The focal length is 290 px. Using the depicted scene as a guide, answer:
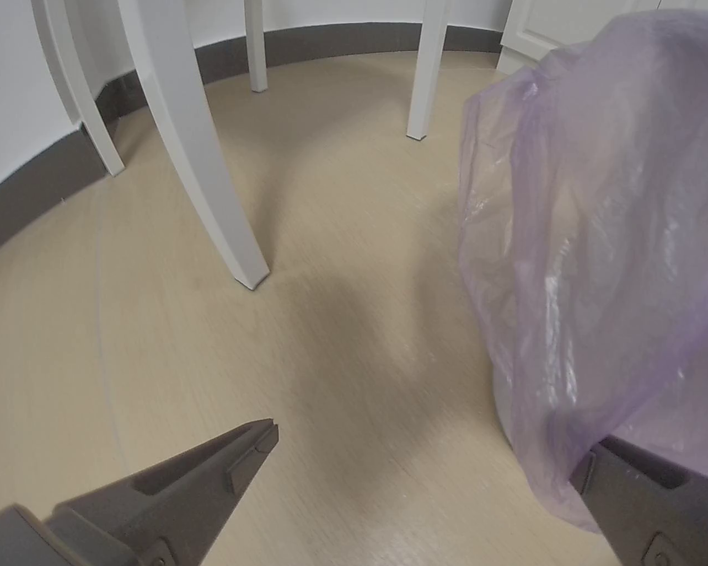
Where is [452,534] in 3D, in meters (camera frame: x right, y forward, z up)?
(0.060, 0.146, -0.172)

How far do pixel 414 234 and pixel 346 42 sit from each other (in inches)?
28.70

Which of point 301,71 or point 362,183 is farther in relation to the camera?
point 301,71

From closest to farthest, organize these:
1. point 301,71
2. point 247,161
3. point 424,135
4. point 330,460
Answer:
1. point 330,460
2. point 247,161
3. point 424,135
4. point 301,71

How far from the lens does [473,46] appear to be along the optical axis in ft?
2.695

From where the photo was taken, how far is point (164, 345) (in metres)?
0.227

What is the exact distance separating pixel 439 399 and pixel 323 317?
114 millimetres

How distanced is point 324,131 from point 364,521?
476 mm

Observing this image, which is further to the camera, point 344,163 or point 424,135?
point 424,135

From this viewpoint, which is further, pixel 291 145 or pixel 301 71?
pixel 301 71

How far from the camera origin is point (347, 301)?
0.817 feet

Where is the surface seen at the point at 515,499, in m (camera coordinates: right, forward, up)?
(0.110, 0.153, -0.159)

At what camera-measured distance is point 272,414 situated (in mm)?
198

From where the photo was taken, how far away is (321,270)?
0.268 meters

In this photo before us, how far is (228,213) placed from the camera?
19.0 centimetres

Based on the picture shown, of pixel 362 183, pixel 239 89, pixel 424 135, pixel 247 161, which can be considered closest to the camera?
pixel 362 183

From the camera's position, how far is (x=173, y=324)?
239 millimetres

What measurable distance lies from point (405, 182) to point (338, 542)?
1.199 feet

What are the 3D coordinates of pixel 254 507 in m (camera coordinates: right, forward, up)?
(-0.073, 0.162, -0.151)

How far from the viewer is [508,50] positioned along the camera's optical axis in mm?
639

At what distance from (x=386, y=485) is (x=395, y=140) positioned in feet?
1.413

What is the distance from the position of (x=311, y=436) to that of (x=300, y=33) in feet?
2.797

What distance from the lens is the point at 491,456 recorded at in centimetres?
17.3
